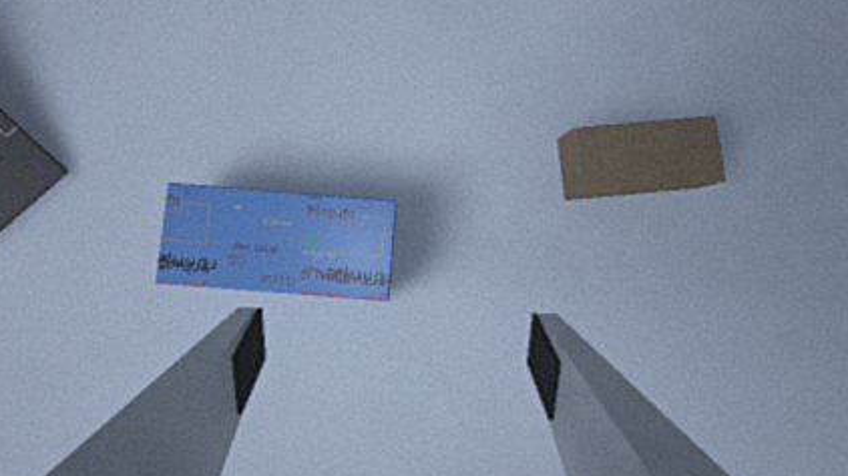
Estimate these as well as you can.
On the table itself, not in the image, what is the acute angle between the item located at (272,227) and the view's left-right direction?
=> 4°
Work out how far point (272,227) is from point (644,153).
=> 0.158 m
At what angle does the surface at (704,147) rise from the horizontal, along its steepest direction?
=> 0°
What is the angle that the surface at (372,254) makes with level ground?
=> 0°
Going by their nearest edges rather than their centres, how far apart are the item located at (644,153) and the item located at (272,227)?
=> 0.078 m
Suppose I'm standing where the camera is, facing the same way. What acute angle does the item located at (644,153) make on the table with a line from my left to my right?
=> 6°
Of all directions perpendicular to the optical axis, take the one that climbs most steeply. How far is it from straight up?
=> 85°
